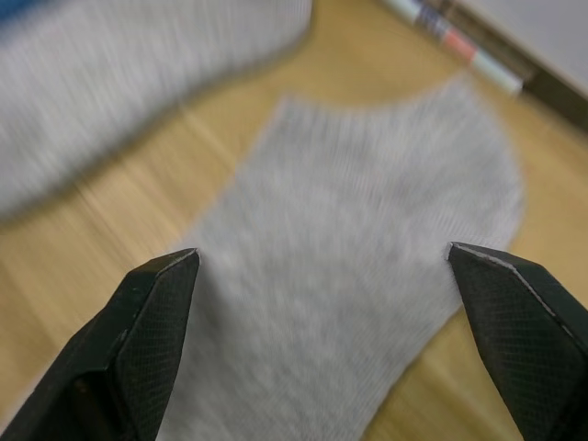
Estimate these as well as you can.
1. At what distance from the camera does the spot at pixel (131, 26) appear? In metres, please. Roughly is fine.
0.13 metres.
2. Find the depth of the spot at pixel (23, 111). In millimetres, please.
119 millimetres.
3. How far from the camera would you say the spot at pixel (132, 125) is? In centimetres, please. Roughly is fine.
12 centimetres.
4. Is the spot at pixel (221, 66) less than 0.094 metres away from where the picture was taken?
No.
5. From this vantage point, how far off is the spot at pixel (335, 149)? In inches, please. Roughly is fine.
5 inches.
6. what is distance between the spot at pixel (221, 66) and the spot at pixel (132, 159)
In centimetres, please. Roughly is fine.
5 centimetres.
